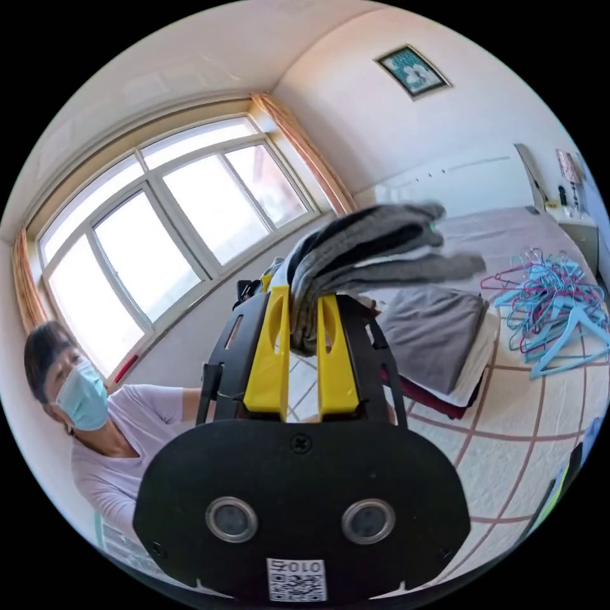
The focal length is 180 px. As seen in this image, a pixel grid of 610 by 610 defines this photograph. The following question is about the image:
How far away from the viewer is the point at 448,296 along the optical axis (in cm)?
40.1
